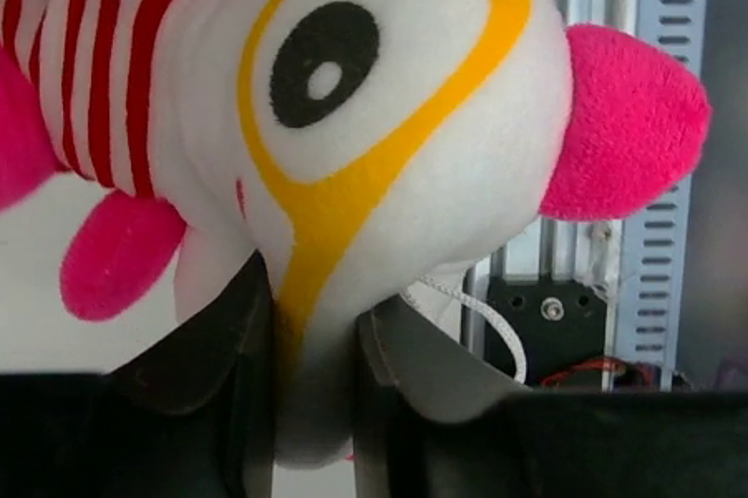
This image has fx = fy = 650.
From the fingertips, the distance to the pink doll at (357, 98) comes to 2.2 inches.
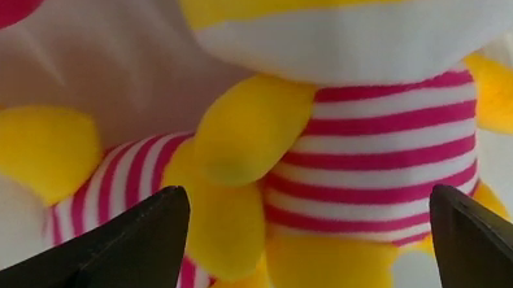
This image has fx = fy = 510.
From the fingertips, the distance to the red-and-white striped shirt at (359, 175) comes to 0.9 inches.
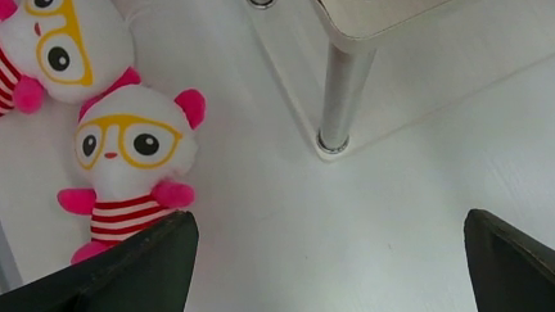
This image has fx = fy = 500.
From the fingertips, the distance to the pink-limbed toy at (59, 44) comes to 16.6 inches.
